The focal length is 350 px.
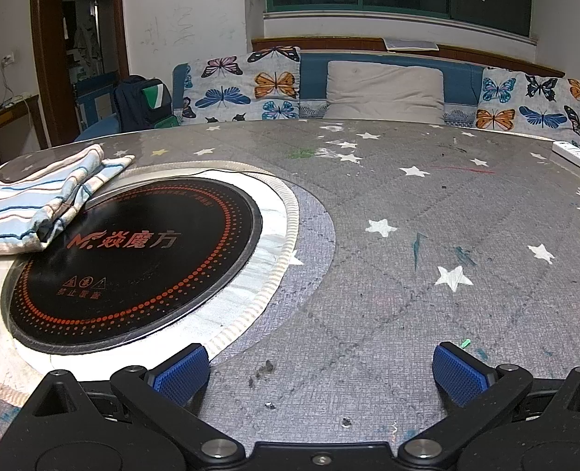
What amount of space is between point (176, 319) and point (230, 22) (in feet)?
6.788

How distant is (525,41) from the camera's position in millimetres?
1938

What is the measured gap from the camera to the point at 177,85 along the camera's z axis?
1.723 m

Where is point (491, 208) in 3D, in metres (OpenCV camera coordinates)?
(0.167, -0.026, 0.254)

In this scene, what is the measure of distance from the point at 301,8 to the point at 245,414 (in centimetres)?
277.4

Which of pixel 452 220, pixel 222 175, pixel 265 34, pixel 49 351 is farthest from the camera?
pixel 265 34

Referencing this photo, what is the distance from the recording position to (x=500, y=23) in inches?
79.10

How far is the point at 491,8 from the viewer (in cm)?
196.0

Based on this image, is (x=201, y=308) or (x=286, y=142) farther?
(x=286, y=142)

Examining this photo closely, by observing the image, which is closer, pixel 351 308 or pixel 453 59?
pixel 351 308

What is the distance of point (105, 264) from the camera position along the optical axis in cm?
22.9

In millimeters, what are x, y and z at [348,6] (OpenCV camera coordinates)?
(390, -1753, 2186)

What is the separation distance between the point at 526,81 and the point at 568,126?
1.090ft

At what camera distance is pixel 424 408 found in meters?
0.119

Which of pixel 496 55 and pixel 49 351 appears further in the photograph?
pixel 496 55

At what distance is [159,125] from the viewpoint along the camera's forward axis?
4.714ft

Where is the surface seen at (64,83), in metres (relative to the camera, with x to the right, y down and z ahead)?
(-1.862, -1.273, 2.191)

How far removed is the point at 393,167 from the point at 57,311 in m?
0.315

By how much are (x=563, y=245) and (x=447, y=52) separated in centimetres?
203.5

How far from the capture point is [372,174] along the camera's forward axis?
0.316 meters

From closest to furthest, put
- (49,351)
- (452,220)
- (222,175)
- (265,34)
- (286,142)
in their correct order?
(49,351), (452,220), (222,175), (286,142), (265,34)

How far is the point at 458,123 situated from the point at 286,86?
93.3 centimetres

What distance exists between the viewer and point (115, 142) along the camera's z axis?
0.508m
